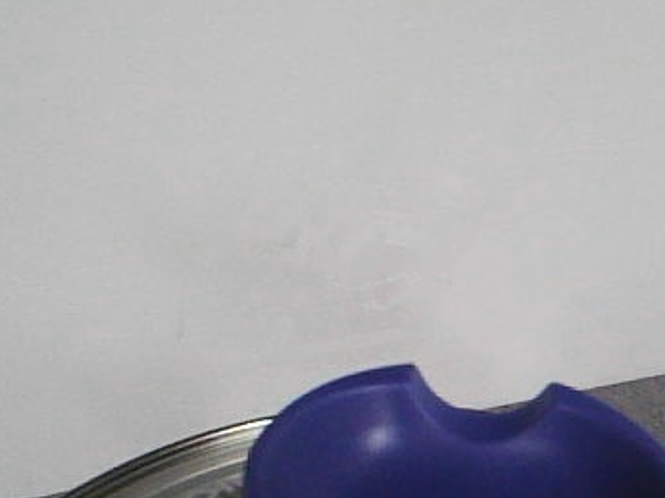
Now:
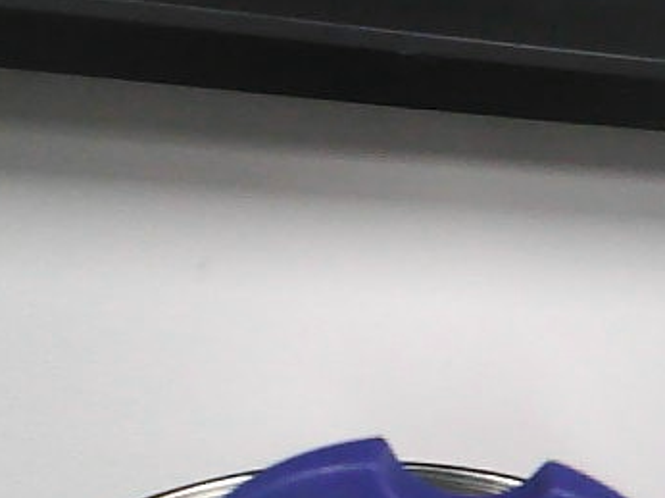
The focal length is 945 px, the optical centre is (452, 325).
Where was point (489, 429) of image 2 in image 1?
[43, 121]
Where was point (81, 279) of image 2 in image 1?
out of view
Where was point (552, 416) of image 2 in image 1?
[126, 99]
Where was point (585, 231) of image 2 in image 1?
out of view
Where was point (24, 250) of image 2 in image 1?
out of view
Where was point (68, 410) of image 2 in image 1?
out of view
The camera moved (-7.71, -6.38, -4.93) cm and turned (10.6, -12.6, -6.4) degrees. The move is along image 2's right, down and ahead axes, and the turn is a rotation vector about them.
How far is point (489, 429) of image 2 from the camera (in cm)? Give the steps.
Same point in image 1: (43, 121)
Lens distortion: small
Without the rotation = (43, 121) rotated by (-10.6, 12.6, 6.4) degrees = (292, 277)
Parallax in x = 292 − 489 = -197 px
Pixels from centre = 292 − 452 = -160 px
Depth = (focal length × move right − pixels from centre × move ahead) / parallax = (945 × (-7.71) − (-160) × (-4.93)) / (-197) = (-7285.95 − 788.8) / (-197) = -8074.75 / (-197) = 41.0 cm
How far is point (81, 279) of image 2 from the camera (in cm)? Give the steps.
Same point in image 1: out of view, so can't triangulate
Depth ≈ 35.3 cm
